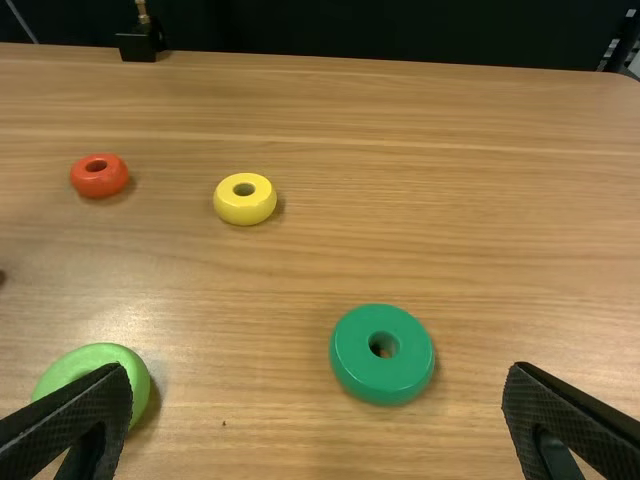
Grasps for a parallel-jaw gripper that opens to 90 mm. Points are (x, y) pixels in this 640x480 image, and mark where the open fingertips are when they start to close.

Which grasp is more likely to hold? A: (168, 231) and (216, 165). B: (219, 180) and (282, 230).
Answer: B

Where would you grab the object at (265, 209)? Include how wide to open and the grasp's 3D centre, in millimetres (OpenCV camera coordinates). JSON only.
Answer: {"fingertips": [[202, 209], [289, 201]], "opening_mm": 69, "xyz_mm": [-53, -29, 310]}

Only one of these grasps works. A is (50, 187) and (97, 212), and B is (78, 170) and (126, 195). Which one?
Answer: B

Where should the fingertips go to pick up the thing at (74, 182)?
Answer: [[61, 194], [141, 170]]

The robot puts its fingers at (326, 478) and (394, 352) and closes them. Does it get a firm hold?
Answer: No

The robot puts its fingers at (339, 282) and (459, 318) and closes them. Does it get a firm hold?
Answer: No

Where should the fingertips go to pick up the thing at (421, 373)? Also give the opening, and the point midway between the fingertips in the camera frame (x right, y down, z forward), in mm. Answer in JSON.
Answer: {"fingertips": [[314, 336], [448, 386]], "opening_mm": 78, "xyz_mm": [37, 67, 220]}

